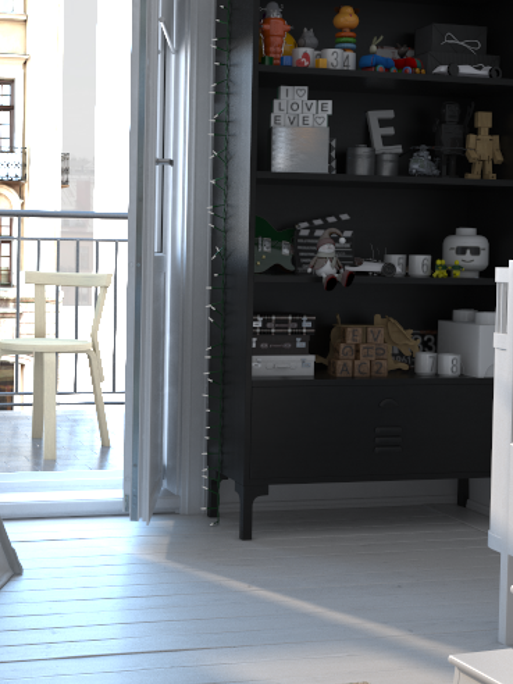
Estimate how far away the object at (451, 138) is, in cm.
392.3
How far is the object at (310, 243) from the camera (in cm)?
389.5
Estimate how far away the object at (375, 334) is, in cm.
390.8
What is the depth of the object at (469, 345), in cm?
390.7
